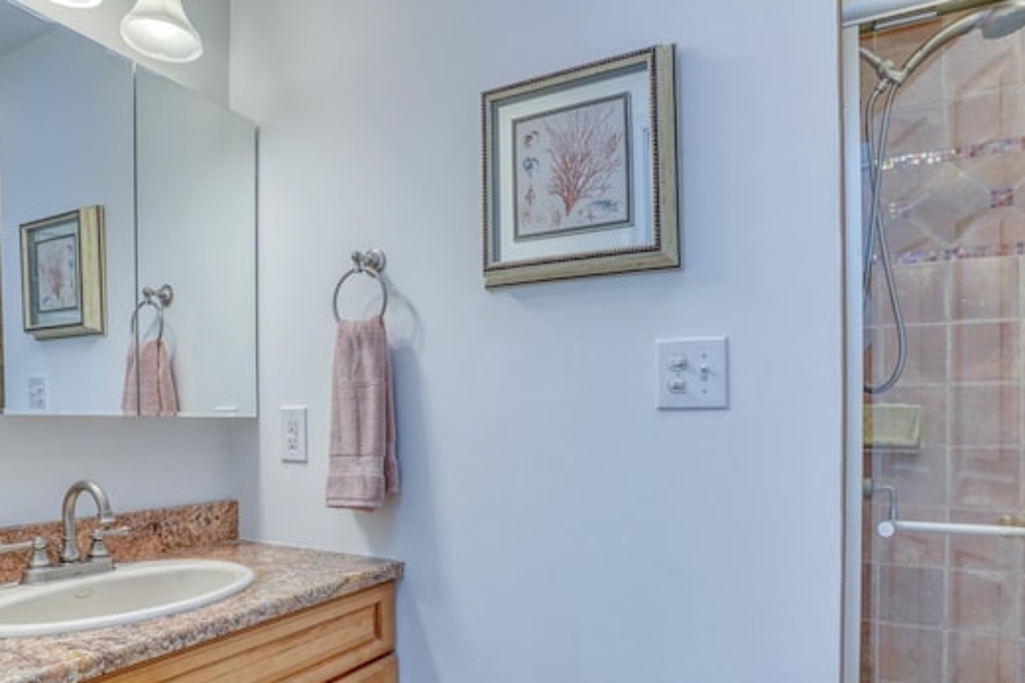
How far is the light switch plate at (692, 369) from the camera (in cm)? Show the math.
Edge pixels: (692, 337), (692, 409)
True size ≈ 12.4 cm
Apparent size = 409 − 337 = 72 px
Focal length ≈ 640 px
Distance = focal length × true size / apparent size = 640 × 12.4 / 72 = 110.2 cm
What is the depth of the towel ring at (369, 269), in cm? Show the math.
Edge pixels: (378, 250), (378, 315)
True size ≈ 14.3 cm
Apparent size = 315 − 250 = 65 px
Distance = focal length × true size / apparent size = 640 × 14.3 / 65 = 140.8 cm
